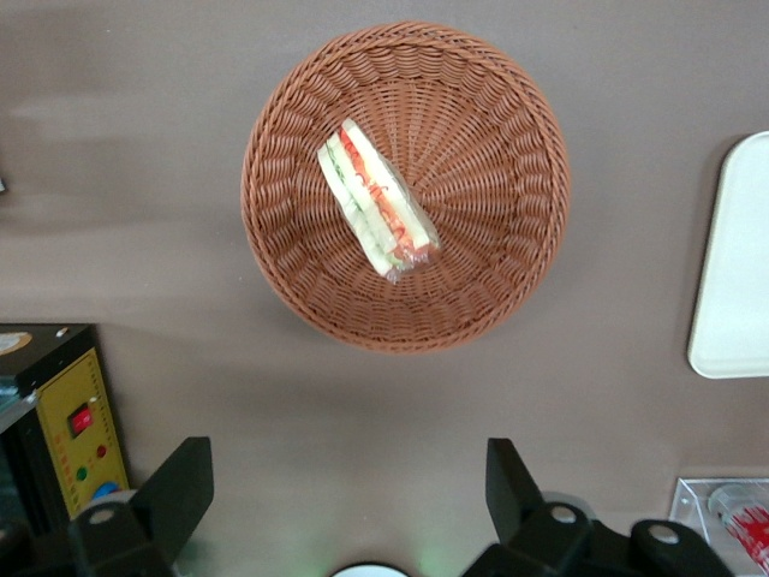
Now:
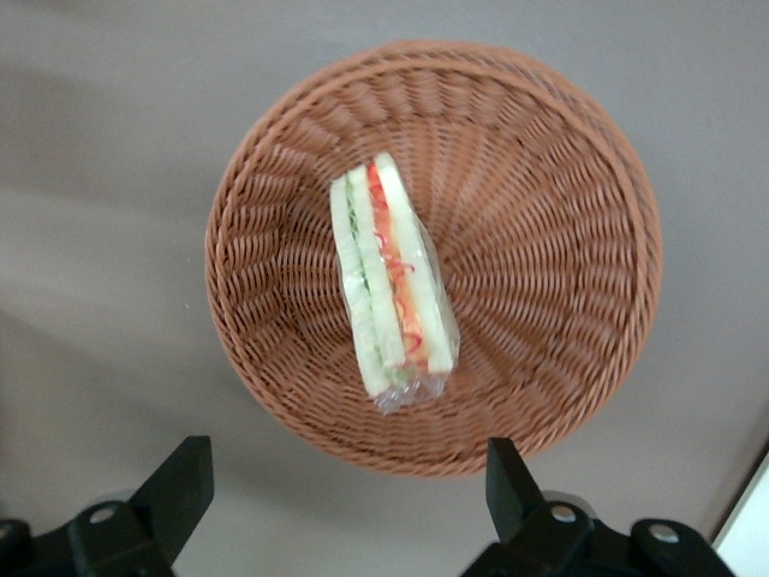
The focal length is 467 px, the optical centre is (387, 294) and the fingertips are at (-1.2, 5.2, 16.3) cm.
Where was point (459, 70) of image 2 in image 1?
[380, 45]
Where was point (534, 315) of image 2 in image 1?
[491, 206]
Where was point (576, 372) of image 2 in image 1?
[532, 236]
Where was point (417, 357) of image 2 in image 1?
[405, 240]
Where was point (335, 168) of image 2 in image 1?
[317, 142]
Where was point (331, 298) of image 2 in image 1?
[341, 238]
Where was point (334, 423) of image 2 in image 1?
[370, 328]
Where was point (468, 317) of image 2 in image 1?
[443, 222]
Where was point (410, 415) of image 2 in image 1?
[425, 309]
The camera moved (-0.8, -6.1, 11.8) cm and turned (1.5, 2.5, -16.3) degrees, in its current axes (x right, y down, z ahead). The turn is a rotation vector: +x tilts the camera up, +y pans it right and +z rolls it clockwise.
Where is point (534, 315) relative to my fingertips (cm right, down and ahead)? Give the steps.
In image 1: (491, 206)
Lens distortion: small
With the camera's turn undone = (491, 206) rotated by (-1.5, -2.5, 16.3) degrees = (488, 249)
Shift in y = 249 - 315 = -66 px
Pixels from centre = 249 - 294 = -45 px
Depth = (focal length × move down - pixels from centre × move ahead) / shift = (467 × (-6.1) - (-45) × 11.8) / (-66) = (-2848.7 - (-531)) / (-66) = -2317.7 / (-66) = 35.1 cm
Right of the camera = (x - centre x) × depth / focal length = (534 - 387) × 35.1 / 467 = 11.0 cm
Down from the camera = (y - centre y) × depth / focal length = (315 - 294) × 35.1 / 467 = 1.6 cm
Offset = (right, down, depth) - fingertips = (11.0, 1.6, 35.1) - (-1.2, 5.2, 16.3) = (12.2, -3.6, 18.8) cm
Between the fingers? no
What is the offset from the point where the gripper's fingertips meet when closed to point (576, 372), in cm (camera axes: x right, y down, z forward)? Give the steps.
In image 1: (532, 236)
Lens distortion: small
With the camera's turn undone = (532, 236) rotated by (-1.5, -2.5, 16.3) degrees = (518, 288)
Shift in y = 288 - 372 = -84 px
Pixels from centre = 288 - 294 = -6 px
Depth = (focal length × move down - pixels from centre × move ahead) / shift = (467 × (-6.1) - (-6) × 11.8) / (-84) = (-2848.7 - (-70.8)) / (-84) = -2777.9 / (-84) = 33.1 cm
Right of the camera = (x - centre x) × depth / focal length = (576 - 387) × 33.1 / 467 = 13.4 cm
Down from the camera = (y - centre y) × depth / focal length = (372 - 294) × 33.1 / 467 = 5.5 cm
Offset = (right, down, depth) - fingertips = (13.4, 5.5, 33.1) - (-1.2, 5.2, 16.3) = (14.6, 0.3, 16.8) cm
Between the fingers? no
